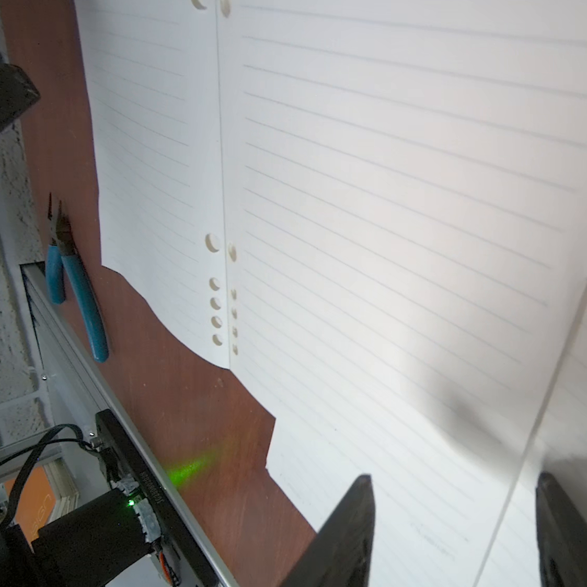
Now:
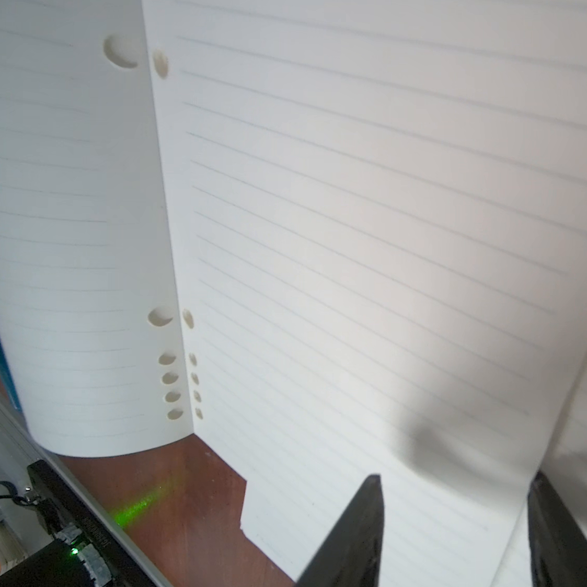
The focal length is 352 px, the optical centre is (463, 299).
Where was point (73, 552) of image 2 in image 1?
[130, 503]
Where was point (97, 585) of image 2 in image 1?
[147, 539]
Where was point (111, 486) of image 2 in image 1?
[170, 444]
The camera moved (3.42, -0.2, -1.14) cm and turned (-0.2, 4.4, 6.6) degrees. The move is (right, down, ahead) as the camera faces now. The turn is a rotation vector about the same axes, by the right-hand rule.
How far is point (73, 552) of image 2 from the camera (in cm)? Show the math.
In image 1: (130, 503)
Lens distortion: small, but non-square pixels can throw off triangulation
Depth by eye: about 28.7 cm
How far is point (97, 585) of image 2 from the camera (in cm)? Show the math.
In image 1: (147, 539)
Lens distortion: small, but non-square pixels can throw off triangulation
Depth by eye: about 28.9 cm
